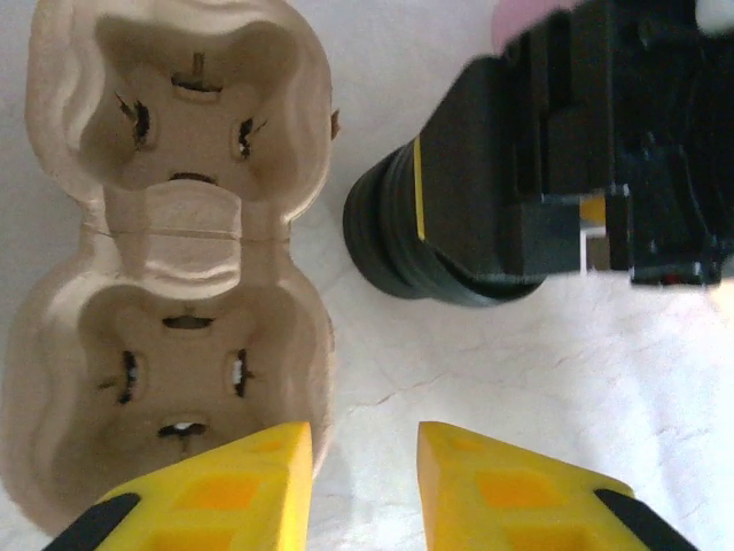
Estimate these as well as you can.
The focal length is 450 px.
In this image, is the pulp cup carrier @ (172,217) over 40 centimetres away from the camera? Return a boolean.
False

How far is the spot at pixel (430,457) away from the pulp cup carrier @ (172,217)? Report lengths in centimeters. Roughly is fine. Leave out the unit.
13

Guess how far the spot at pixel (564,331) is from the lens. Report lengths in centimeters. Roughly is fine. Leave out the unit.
32

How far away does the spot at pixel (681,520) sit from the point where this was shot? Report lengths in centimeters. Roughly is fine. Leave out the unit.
34

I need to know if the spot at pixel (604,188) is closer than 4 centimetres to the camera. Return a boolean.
False

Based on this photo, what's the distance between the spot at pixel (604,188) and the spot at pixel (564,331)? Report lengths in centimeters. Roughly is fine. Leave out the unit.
25

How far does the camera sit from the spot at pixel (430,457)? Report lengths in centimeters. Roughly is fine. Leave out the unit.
8

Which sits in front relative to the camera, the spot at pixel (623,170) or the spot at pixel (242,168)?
spot at pixel (623,170)

